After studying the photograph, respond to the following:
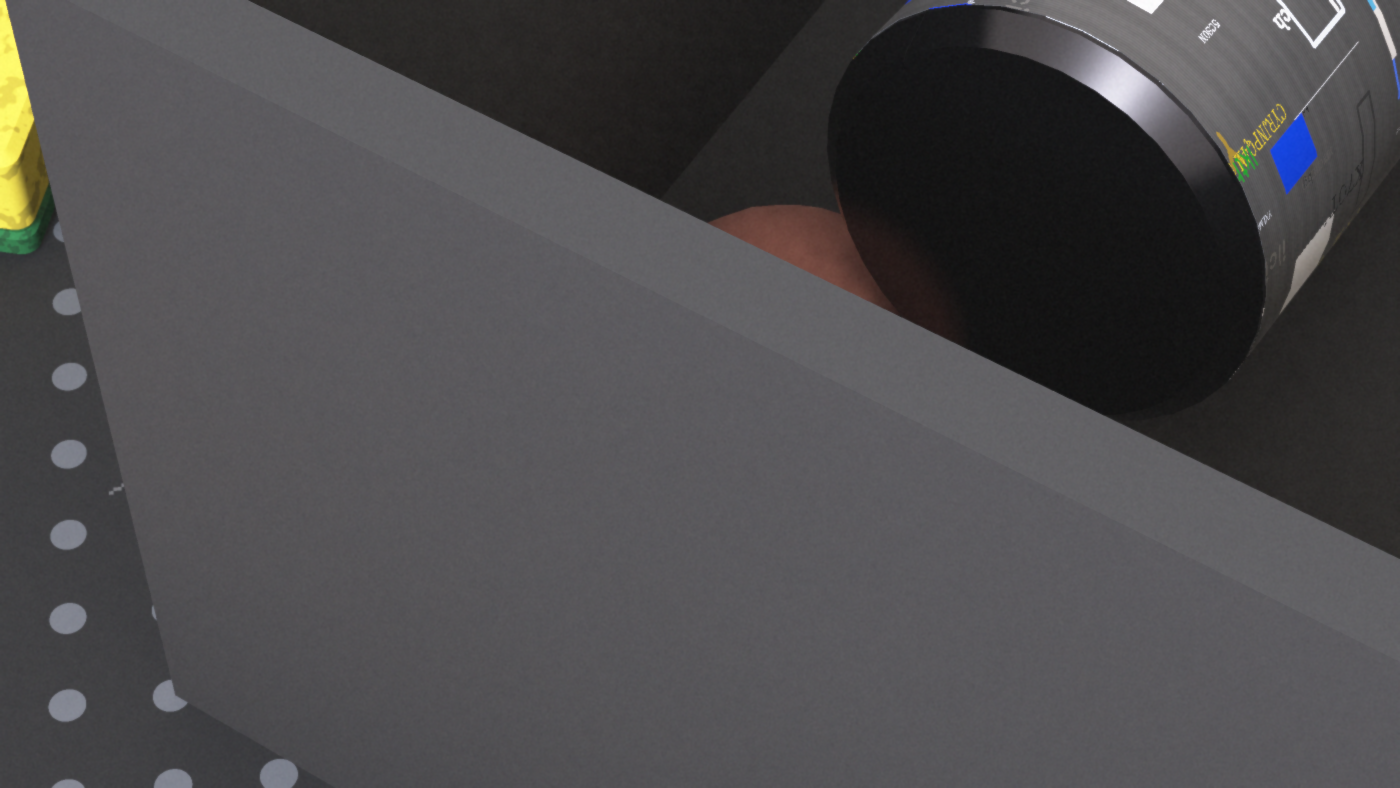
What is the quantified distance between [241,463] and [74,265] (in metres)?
0.037

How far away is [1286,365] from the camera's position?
21.57 inches

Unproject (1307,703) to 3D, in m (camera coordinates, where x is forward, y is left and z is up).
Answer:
(0.330, -0.065, -0.033)

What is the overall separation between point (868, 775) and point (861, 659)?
1.03 inches

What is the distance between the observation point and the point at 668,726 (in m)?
0.417

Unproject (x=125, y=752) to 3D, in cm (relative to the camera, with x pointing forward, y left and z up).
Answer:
(50.2, 9.4, -5.8)

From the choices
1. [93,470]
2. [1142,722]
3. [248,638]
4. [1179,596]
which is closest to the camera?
[1179,596]

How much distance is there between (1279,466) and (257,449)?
0.639 feet

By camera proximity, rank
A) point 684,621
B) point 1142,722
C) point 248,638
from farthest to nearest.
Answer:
point 248,638 → point 684,621 → point 1142,722

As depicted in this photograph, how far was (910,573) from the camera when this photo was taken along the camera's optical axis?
355mm

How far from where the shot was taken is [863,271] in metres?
0.491

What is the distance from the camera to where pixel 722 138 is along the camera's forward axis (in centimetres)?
57.9

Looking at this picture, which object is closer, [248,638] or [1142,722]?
[1142,722]

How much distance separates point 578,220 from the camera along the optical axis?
0.349 m

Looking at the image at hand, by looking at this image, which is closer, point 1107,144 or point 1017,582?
point 1017,582

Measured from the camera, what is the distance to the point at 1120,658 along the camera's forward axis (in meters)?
0.343

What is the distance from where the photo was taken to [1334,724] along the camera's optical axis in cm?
33.0

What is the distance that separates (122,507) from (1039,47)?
0.188 metres

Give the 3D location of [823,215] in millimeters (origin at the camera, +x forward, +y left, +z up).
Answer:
(501, -20, 29)

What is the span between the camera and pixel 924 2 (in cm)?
45.4

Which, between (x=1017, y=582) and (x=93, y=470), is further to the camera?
(x=93, y=470)

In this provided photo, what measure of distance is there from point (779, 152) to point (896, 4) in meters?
0.045

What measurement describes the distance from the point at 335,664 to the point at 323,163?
12.2 cm
